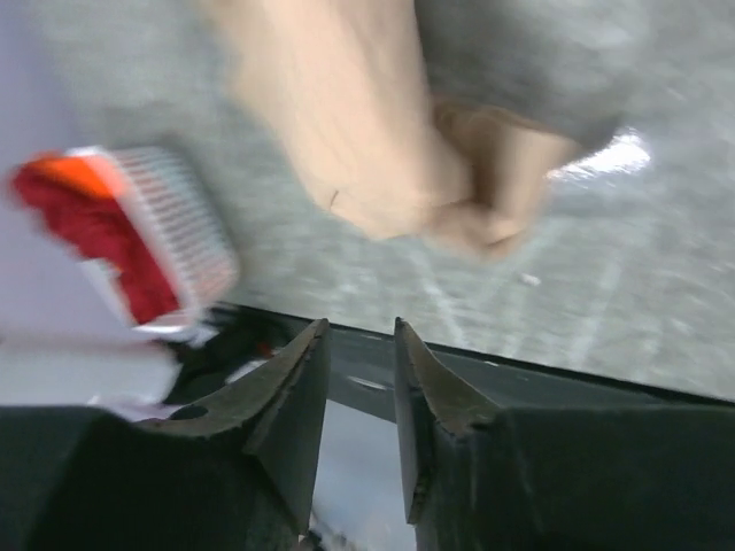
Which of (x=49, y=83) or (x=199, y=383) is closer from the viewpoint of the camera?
(x=199, y=383)

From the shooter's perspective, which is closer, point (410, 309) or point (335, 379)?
point (410, 309)

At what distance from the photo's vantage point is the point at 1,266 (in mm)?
666

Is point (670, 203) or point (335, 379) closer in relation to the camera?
point (670, 203)

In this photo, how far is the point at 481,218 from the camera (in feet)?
0.769

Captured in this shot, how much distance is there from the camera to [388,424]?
1.731 feet

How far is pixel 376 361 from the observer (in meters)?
0.477

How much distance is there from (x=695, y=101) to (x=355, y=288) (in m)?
0.306

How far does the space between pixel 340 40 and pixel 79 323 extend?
29.35 inches

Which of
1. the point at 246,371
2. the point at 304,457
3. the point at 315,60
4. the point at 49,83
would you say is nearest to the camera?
the point at 304,457

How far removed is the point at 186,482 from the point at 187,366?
537 mm

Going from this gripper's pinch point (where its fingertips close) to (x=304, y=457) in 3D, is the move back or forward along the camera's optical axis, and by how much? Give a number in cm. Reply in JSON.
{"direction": "back", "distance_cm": 4.9}

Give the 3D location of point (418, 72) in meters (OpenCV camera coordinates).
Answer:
(0.020, -0.095, 0.213)

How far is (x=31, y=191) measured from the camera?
20.64 inches

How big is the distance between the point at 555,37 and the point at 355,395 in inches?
16.83

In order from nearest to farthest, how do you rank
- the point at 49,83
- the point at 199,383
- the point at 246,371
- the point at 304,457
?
the point at 304,457
the point at 199,383
the point at 246,371
the point at 49,83

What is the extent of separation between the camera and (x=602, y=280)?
0.900 feet

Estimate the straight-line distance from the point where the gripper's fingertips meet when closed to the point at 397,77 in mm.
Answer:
124

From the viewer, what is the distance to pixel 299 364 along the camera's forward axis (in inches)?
4.00

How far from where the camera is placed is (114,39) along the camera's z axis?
502 millimetres

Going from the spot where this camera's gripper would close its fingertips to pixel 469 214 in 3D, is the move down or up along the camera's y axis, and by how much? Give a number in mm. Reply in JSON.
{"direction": "up", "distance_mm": 49}

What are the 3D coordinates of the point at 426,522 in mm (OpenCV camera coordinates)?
(8, 38, 68)

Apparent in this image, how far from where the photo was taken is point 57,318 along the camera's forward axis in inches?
28.38

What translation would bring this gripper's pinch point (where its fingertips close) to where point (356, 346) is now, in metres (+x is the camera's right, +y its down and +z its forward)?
(-0.016, 0.060, 0.340)

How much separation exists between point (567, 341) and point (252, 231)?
356 millimetres

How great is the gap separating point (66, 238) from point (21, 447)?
0.676 metres

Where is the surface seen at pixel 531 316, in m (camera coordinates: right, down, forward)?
(0.110, 0.031, 0.322)
